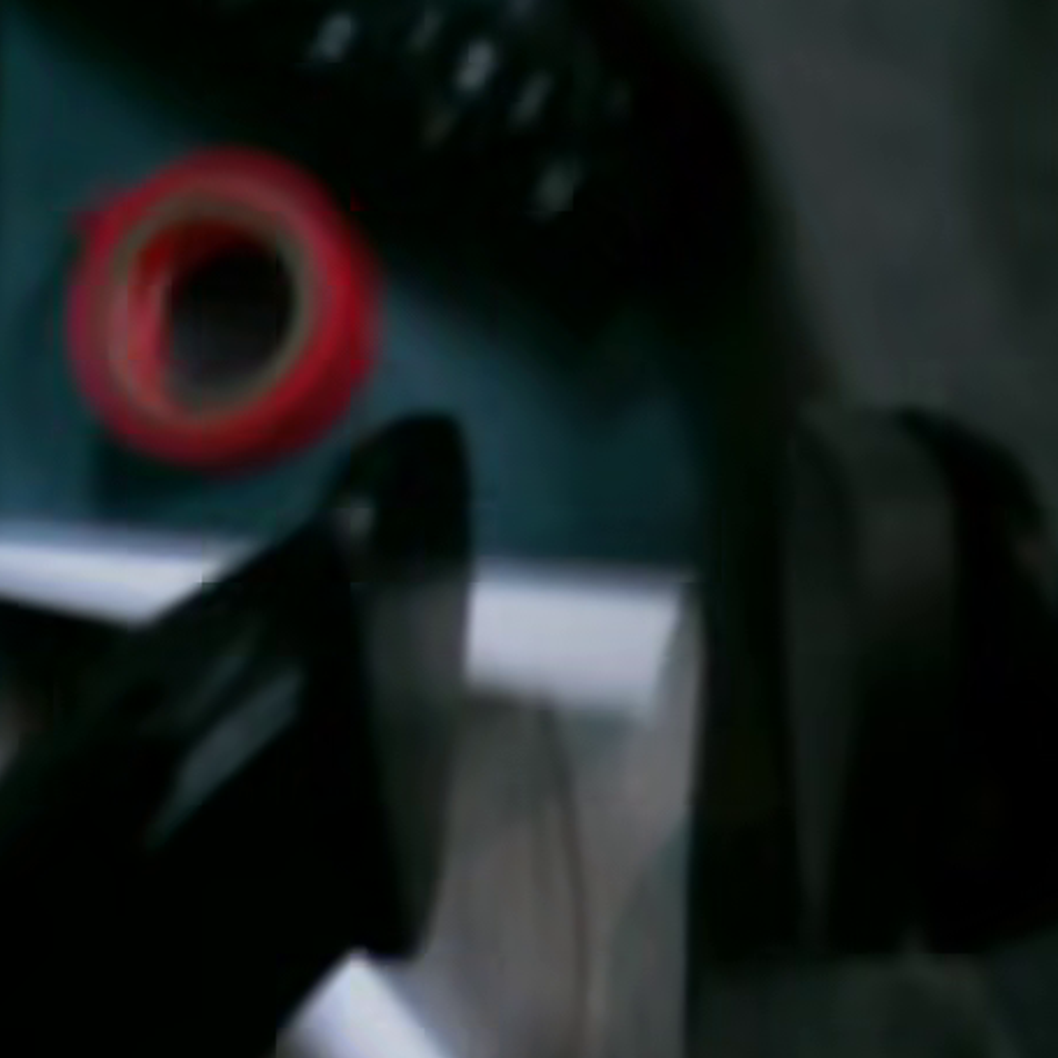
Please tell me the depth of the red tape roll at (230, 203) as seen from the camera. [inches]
Approximately 8.1 inches
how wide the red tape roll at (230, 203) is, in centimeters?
Approximately 5.0 centimeters
